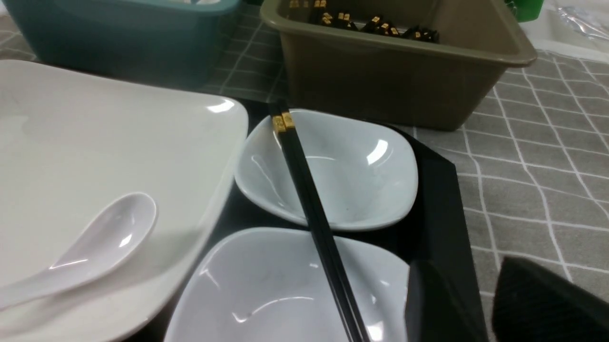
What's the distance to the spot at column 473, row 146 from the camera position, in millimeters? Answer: Looking through the camera, the spot at column 473, row 146 is about 402 mm away.
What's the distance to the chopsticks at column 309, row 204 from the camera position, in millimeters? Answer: Looking through the camera, the chopsticks at column 309, row 204 is about 267 mm away.
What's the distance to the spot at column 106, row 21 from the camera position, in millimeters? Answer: Looking through the camera, the spot at column 106, row 21 is about 357 mm away.
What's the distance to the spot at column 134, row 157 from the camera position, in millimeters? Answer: Looking through the camera, the spot at column 134, row 157 is about 325 mm away.
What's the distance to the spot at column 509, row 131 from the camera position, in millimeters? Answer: Looking through the camera, the spot at column 509, row 131 is about 429 mm away.
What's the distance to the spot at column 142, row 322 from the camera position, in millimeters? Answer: Looking through the camera, the spot at column 142, row 322 is about 210 mm away.
